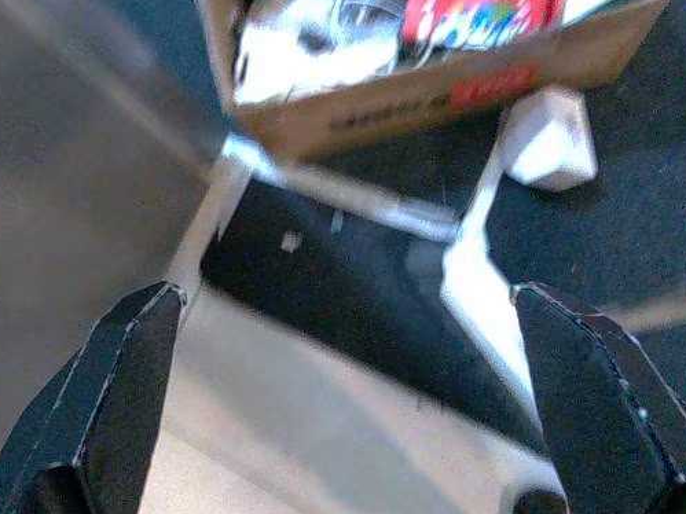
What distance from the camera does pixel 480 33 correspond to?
1.993 ft

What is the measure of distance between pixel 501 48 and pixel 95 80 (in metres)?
0.396

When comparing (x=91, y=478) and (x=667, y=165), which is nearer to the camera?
(x=91, y=478)

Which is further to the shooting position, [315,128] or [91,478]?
[315,128]

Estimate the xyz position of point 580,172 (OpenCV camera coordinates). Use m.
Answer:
(0.270, -0.097, 0.647)

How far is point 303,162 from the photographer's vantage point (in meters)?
0.755

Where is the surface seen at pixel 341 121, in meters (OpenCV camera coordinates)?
(-0.002, -0.162, 0.661)

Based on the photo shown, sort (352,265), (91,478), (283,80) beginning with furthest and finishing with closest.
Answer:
(352,265) > (283,80) > (91,478)

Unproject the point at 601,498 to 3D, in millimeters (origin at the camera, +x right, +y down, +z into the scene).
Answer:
(36, 34, 82)

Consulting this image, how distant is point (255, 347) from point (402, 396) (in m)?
0.196

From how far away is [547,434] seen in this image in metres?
0.099

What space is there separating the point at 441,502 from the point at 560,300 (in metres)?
0.618

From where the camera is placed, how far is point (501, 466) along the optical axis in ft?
2.124

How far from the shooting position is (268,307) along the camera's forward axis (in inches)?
28.68

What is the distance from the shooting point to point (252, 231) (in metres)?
0.750

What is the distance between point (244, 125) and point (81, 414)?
587 mm

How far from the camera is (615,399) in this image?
80mm

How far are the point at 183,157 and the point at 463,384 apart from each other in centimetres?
43.1

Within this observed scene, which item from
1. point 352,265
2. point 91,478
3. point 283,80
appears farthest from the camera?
point 352,265

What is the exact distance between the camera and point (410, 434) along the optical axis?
0.672 meters

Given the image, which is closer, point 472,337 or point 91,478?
point 91,478

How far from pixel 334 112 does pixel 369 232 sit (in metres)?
0.167

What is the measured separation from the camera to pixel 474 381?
66.9 cm
